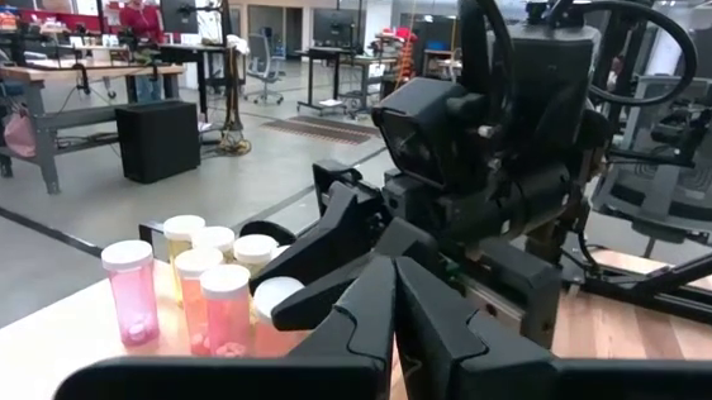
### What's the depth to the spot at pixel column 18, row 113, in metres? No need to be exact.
Approximately 2.97 metres.

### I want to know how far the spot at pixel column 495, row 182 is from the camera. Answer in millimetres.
It's about 228 millimetres away.

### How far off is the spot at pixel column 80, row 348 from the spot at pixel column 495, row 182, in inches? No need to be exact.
The distance is about 11 inches.

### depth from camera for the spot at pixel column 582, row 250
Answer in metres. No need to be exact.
0.62 metres.

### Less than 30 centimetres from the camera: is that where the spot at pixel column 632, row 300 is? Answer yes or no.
No.

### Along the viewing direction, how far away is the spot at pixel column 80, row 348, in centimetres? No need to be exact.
The depth is 25 centimetres.

